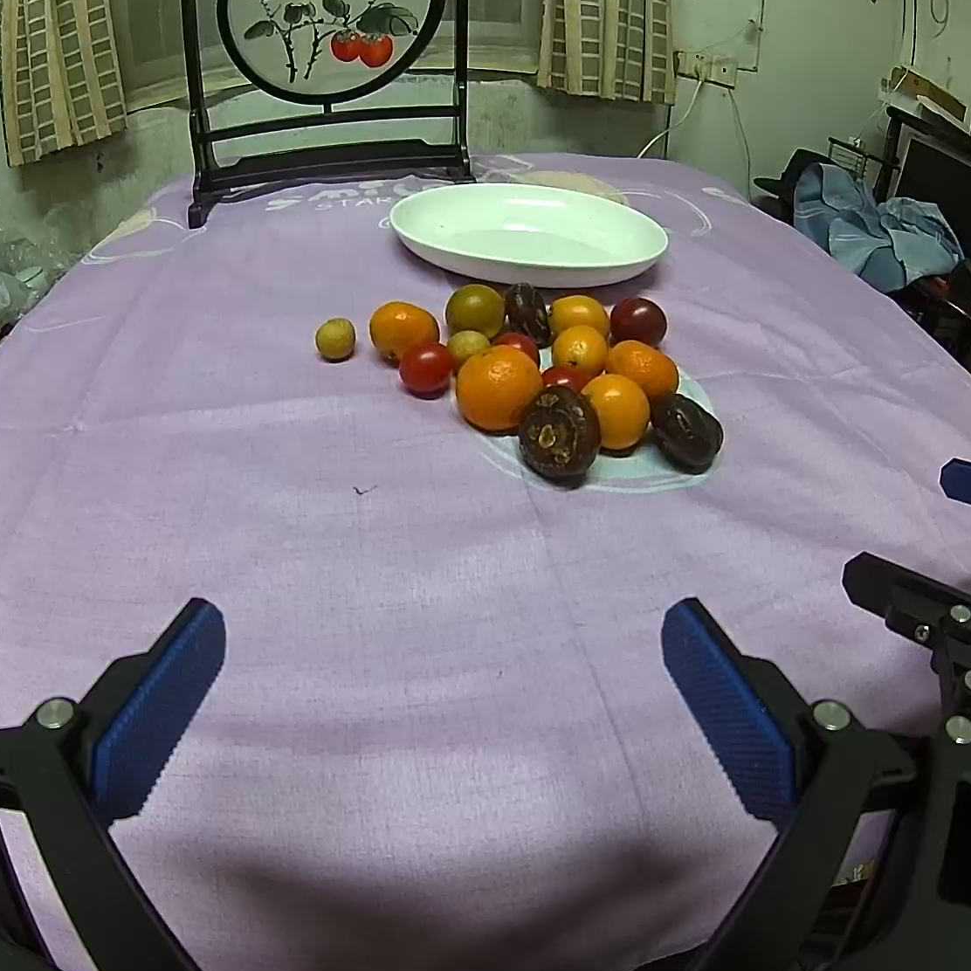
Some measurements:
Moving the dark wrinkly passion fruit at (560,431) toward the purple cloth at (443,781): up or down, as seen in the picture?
down
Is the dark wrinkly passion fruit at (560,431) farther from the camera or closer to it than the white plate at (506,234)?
closer
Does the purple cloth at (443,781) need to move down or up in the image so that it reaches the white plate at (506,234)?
up
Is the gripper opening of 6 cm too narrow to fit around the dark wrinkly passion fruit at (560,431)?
no
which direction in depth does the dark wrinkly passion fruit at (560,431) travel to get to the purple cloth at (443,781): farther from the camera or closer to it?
closer
